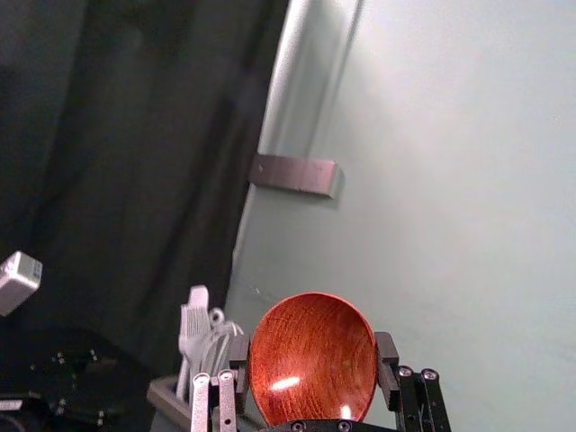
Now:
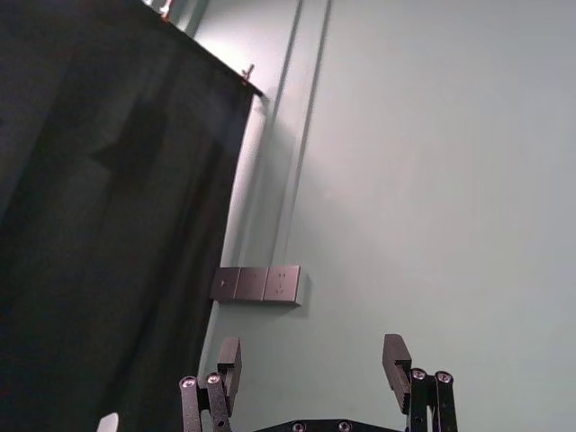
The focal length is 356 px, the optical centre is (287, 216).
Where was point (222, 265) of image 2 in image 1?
[261, 151]
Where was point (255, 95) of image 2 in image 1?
out of view
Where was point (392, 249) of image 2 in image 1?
[429, 156]
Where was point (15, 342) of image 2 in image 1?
[89, 208]
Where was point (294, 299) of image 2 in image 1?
[328, 192]
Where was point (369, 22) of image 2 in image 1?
out of view
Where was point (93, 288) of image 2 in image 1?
[146, 166]
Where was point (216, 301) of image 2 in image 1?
[253, 184]
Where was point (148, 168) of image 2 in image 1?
[191, 45]
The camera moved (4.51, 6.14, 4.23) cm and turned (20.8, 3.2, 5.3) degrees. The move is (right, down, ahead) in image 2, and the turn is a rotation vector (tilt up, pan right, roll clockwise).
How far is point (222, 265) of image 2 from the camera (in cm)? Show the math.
In image 1: (261, 151)
Lens distortion: small
Corrected for the turn = (261, 151) rotated by (-20.8, -3.2, -5.3) degrees = (241, 285)
Disparity in y = 285 − 265 = 20 px
Pixels from centre = 285 − 216 = 69 px
Depth = (focal length × move down − pixels from centre × move ahead) ÷ disparity = (356 × 6.14 − 69 × 4.23) ÷ 20 = (2185.84 − 291.87) ÷ 20 = 1893.97 ÷ 20 = 94.7 cm
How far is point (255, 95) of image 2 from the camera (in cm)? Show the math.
In image 1: out of view, so can't triangulate
Estimated depth ≈ 127.7 cm
